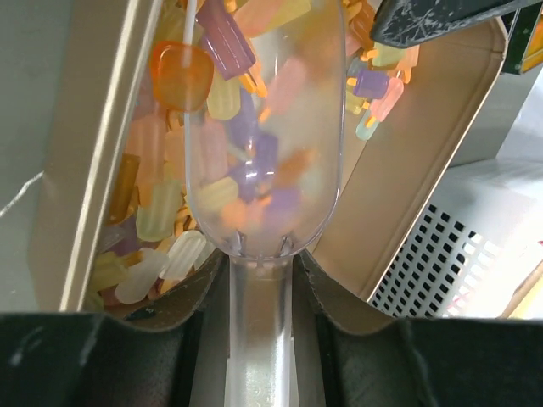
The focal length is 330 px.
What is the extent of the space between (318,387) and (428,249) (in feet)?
0.83

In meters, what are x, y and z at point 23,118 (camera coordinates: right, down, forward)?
(-0.082, -0.029, 0.109)

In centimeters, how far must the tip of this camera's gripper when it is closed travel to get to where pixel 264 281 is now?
2.8

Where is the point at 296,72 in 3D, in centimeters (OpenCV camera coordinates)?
(1.0, -5.3, 13.2)

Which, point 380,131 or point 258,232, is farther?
point 380,131

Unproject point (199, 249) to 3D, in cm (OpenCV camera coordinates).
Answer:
(-3.7, 2.3, 17.4)

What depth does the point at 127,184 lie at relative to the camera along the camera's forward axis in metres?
0.12

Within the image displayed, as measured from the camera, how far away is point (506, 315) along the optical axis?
1.010 ft

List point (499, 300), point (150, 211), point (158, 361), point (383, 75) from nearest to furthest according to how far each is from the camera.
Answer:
point (158, 361) → point (150, 211) → point (383, 75) → point (499, 300)

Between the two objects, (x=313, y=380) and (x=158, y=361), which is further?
(x=313, y=380)

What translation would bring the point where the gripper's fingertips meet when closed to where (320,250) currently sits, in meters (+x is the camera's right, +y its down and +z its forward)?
(0.043, 0.015, 0.117)

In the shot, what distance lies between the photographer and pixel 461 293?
25.6cm

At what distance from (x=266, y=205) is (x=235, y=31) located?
64mm

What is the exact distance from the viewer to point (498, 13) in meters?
0.08

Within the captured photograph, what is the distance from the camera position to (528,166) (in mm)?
354

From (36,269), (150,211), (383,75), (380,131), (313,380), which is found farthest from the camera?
(380,131)

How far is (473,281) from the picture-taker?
0.25 m

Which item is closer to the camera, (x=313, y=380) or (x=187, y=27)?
(x=313, y=380)

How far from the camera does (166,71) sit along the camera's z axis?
0.10 metres

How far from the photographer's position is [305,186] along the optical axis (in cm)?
13.4

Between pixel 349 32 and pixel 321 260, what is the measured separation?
165 mm

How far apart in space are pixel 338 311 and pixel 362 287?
171mm

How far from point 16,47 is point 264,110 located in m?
0.08

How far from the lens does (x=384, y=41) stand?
97mm

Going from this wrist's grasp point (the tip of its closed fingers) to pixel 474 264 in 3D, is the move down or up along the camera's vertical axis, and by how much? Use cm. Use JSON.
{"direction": "down", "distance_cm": 2.3}

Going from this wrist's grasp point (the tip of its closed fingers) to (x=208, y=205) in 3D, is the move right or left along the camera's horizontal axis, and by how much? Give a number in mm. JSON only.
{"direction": "left", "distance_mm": 21}

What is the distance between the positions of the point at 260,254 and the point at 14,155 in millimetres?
92
